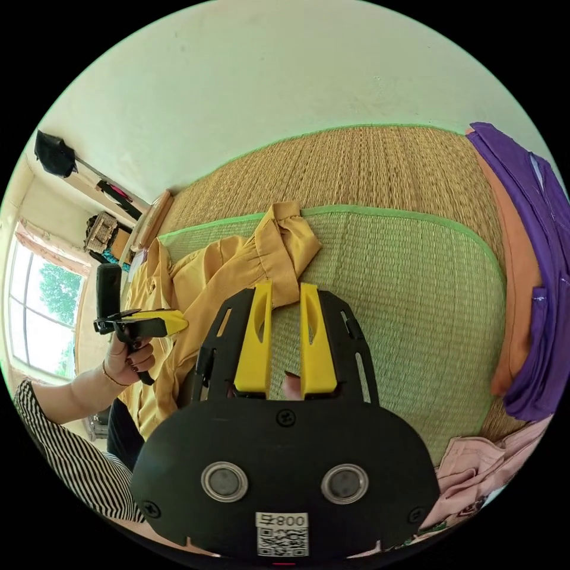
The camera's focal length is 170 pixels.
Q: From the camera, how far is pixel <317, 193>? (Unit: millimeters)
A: 236 mm.
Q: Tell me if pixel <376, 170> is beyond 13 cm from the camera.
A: Yes.
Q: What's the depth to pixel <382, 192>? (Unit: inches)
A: 7.4 in.
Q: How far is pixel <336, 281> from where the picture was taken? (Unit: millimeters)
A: 181 mm.
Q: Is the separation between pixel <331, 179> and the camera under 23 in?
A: Yes.
